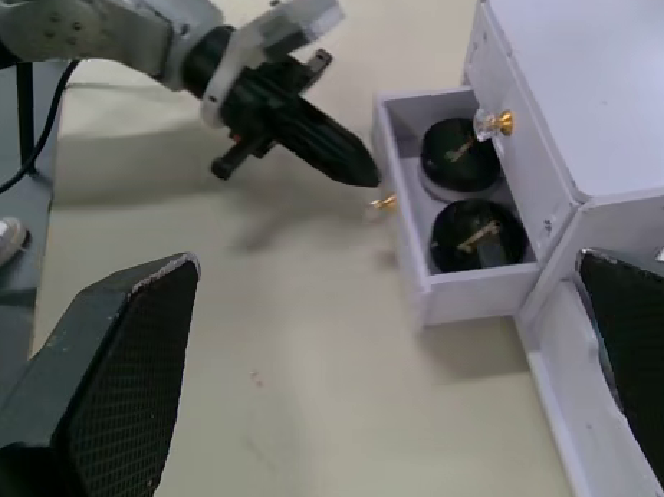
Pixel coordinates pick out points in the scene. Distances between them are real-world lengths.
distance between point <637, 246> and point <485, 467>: 5 inches
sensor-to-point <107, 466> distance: 3 inches
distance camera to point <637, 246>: 10 inches
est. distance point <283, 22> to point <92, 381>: 11 inches
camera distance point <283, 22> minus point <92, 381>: 9 inches
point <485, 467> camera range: 11 inches
